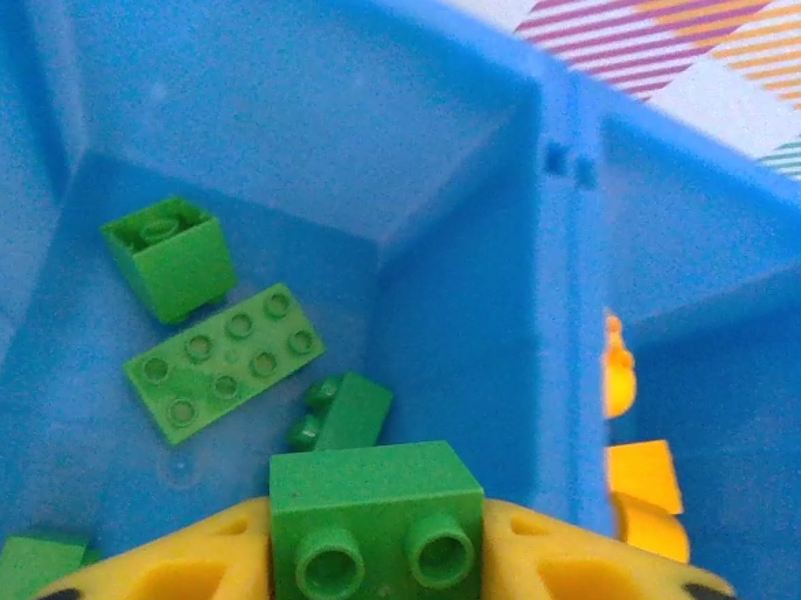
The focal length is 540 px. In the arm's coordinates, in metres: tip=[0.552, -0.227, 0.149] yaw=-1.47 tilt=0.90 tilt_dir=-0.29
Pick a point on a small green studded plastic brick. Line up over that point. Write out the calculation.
Small green studded plastic brick: pixel (204, 372)
Going straight down, the gripper lands at: (378, 533)
Offset right in the image ≈ -0.020 m
Offset up in the image ≈ 0.050 m
Image right, in the arm's axes = (cos(yaw), sin(yaw)) = (cos(-1.47), sin(-1.47)) = (0.101, -0.995)
Image up, in the arm's axes = (-sin(yaw), cos(yaw)) = (0.995, 0.101)
Move = offset right · image right + offset up · image up = -0.020 · (0.101, -0.995) + 0.050 · (0.995, 0.101) = (0.048, 0.025) m
Target = tip + move = (0.552, -0.227) + (0.048, 0.025) = (0.600, -0.202) m
Distance to move = √(0.048² + 0.025²) = 0.054 m
Already lined up (within 0.02 m)? 0.054 ≥ 0.02, so no
